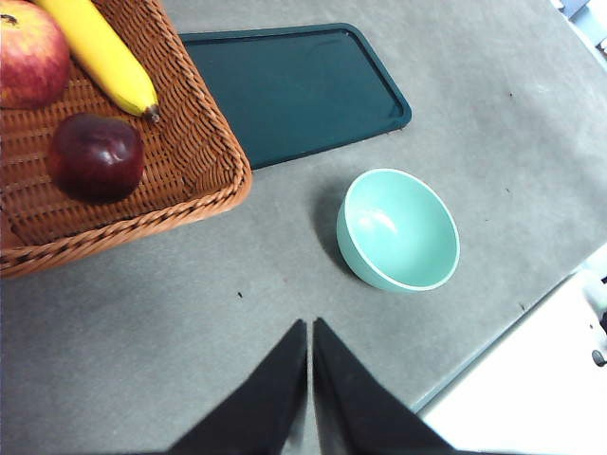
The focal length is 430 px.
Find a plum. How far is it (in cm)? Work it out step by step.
Location: (95, 156)
Edge pixels: (87, 203), (104, 116)
Size in the image = sqrt((104 - 87)**2 + (203 - 116)**2) = 89 px
True size ~ 6.2 cm
Depth = focal length * true size / size in the image = 430 * 6.2 / 89 = 30.0 cm
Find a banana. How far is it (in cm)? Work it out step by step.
Location: (102, 56)
Edge pixels: (84, 69), (122, 40)
Size in the image = sqrt((122 - 84)**2 + (69 - 40)**2) = 48 px
True size ~ 3.8 cm
Depth = focal length * true size / size in the image = 430 * 3.8 / 48 = 34.0 cm
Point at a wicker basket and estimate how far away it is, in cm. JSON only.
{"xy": [205, 142], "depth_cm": 35.0}
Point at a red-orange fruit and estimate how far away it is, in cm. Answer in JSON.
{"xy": [31, 53], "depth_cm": 29.3}
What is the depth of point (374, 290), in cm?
41.3
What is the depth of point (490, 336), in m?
0.445
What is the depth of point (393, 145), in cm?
51.2
